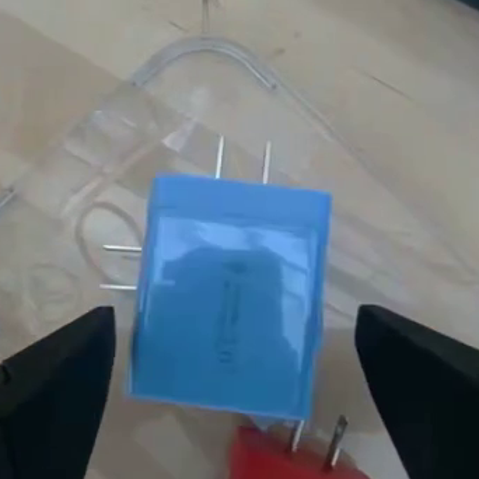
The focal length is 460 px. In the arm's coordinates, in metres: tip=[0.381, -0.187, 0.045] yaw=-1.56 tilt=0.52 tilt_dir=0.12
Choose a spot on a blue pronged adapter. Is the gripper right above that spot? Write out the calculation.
Blue pronged adapter: at (231, 310)
Spot straight below the gripper: (242, 324)
Error right in the picture ~ -0.003 m
Error up in the picture ~ 0.004 m
Picture right, in the arm's axes = (cos(yaw), sin(yaw)) = (cos(-1.56), sin(-1.56)) = (0.011, -1.000)
Picture up, in the arm's axes = (-sin(yaw), cos(yaw)) = (1.000, 0.011)
Move = error right * picture right + error up * picture up = -0.003 * (0.011, -1.000) + 0.004 * (1.000, 0.011) = (0.004, 0.003) m
Goal = tip + move = (0.381, -0.187) + (0.004, 0.003) = (0.385, -0.184) m
Length of the move = sqrt(0.004**2 + 0.003**2) = 0.005 m
Lined up (within 0.02 m)? 0.005 < 0.02, so yes
